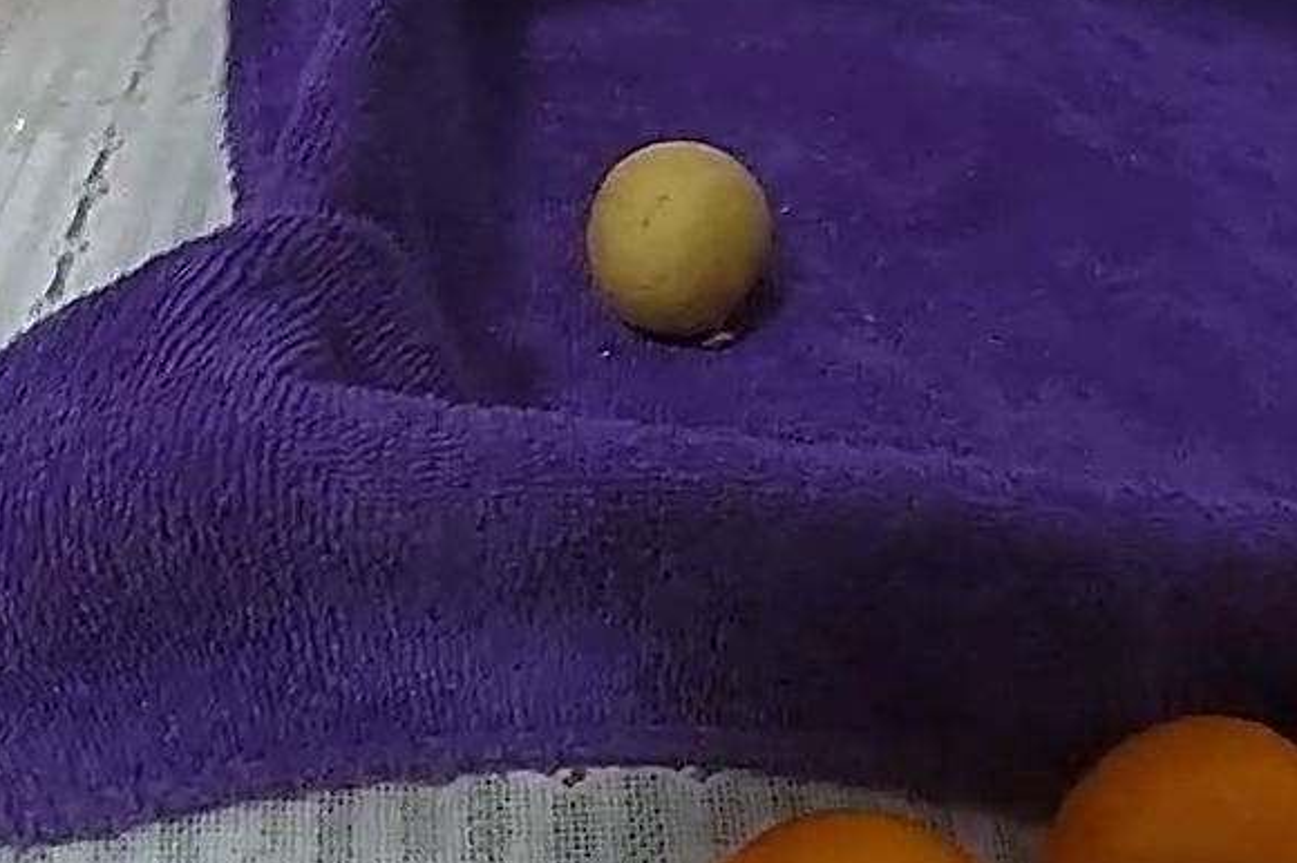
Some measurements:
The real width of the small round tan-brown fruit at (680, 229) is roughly 0.9 inches.
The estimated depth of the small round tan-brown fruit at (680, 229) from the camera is 6.5 inches.
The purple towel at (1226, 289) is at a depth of 8.6 inches.
